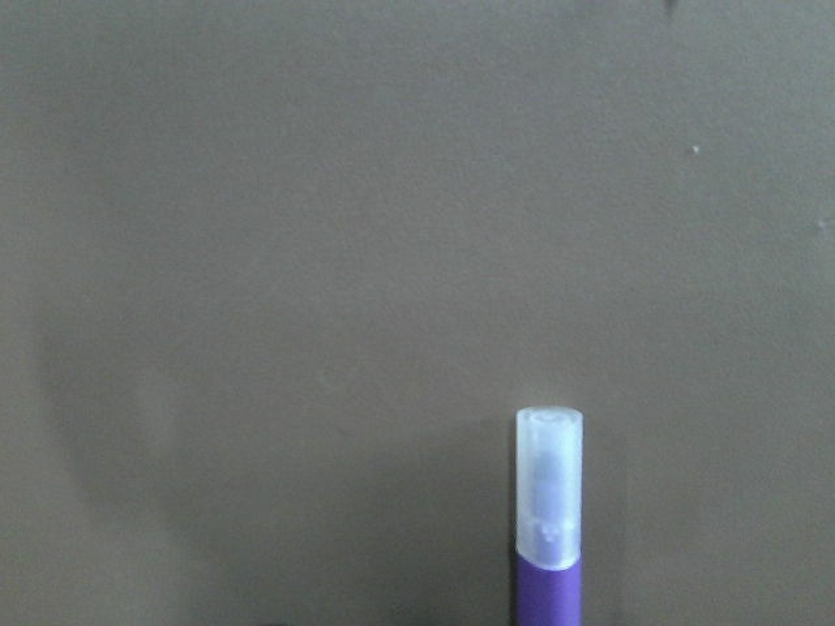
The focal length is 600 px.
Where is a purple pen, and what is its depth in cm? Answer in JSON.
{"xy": [549, 431], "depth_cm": 14.2}
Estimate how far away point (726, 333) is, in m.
0.148
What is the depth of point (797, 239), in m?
0.144
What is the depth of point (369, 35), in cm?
14.0
